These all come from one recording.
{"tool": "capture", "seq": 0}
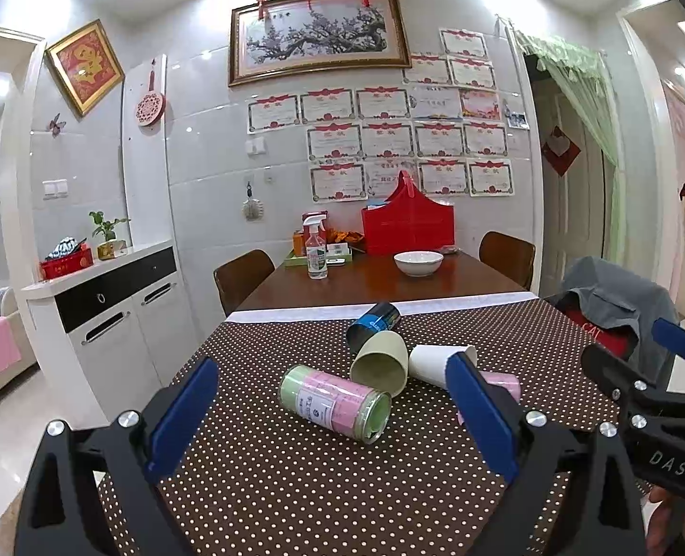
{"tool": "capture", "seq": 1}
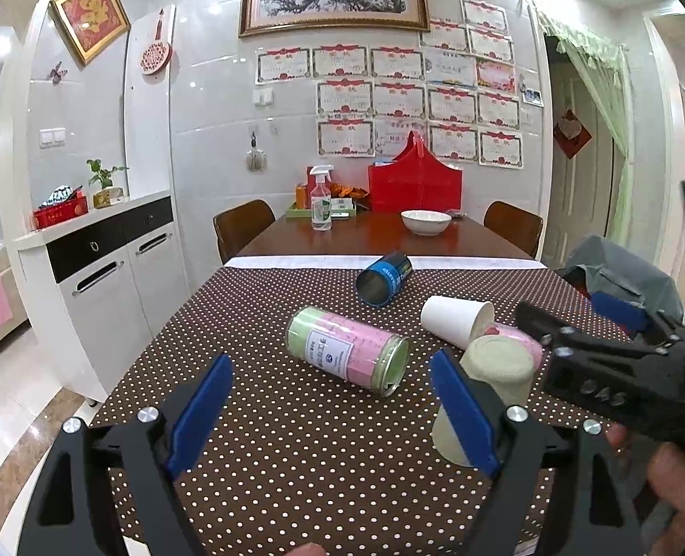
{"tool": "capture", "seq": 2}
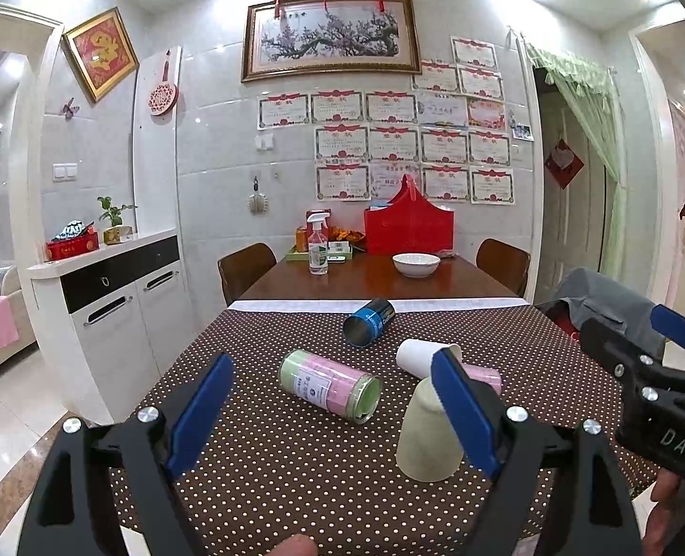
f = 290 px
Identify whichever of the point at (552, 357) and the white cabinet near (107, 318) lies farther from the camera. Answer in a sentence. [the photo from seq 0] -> Between the point at (552, 357) and the white cabinet near (107, 318), the greater distance from the camera belongs to the white cabinet near (107, 318).
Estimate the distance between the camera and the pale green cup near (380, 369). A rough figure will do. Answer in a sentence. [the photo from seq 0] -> The pale green cup near (380, 369) has a depth from the camera of 0.4m.
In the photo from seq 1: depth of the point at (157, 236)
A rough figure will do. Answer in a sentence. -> The distance between the lens and the point at (157, 236) is 1.3m.
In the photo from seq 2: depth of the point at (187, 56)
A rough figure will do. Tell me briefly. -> The point at (187, 56) lies at roughly 1.2m from the camera.
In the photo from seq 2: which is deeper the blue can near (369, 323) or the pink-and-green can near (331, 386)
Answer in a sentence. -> When the blue can near (369, 323) and the pink-and-green can near (331, 386) are compared by camera distance, the farther is the blue can.
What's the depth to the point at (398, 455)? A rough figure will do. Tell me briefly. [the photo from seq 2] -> Measured from the camera, the point at (398, 455) is 0.3m away.
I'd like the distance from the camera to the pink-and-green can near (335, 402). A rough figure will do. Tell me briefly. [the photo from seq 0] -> The pink-and-green can near (335, 402) is at a depth of 0.3m.
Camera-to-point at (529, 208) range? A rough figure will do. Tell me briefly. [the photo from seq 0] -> The depth of the point at (529, 208) is 1.4m.
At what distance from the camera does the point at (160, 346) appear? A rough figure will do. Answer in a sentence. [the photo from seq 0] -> Seen from the camera, the point at (160, 346) lies at a depth of 1.3m.
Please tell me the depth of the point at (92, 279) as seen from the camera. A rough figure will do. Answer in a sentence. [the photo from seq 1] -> The z-distance from the camera to the point at (92, 279) is 0.8m.
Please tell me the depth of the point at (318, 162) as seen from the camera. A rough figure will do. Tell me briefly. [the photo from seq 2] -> The camera is separated from the point at (318, 162) by 1.4m.
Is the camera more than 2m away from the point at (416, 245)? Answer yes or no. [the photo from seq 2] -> no
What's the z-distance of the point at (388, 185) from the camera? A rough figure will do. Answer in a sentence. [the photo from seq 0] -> From where the picture was taken, the point at (388, 185) is about 1.4m away.
